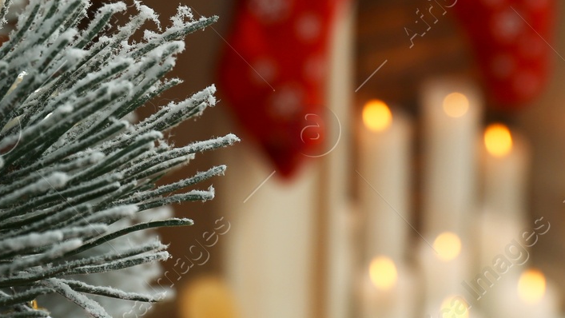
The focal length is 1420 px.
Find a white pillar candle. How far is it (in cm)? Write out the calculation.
Location: (383, 181)
Edges: (382, 101), (387, 256)
Apparent size = sqrt((387 - 382)**2 + (256 - 101)**2) = 155 px
Physical size ~ 18.1 cm
Depth = focal length * physical size / apparent size = 1420 * 18.1 / 155 = 165.8 cm
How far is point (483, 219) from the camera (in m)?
1.766
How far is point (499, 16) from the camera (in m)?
1.580
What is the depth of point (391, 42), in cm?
182.1
